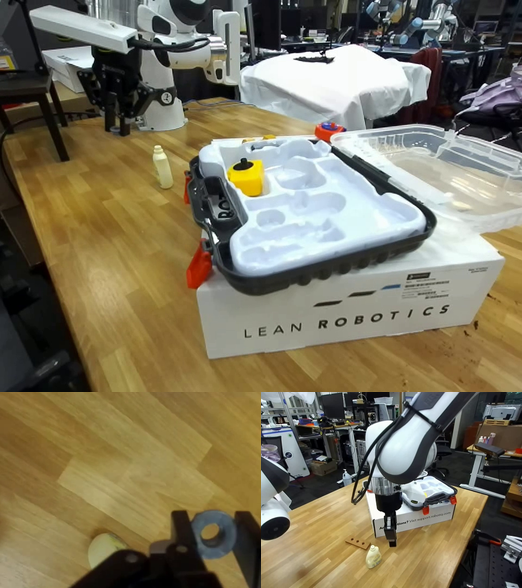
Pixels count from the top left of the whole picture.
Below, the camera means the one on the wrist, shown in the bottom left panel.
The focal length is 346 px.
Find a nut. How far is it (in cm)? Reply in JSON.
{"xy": [229, 535], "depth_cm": 16.7}
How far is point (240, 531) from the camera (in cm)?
15.8
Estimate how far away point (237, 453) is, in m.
0.332
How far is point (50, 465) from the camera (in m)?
0.294
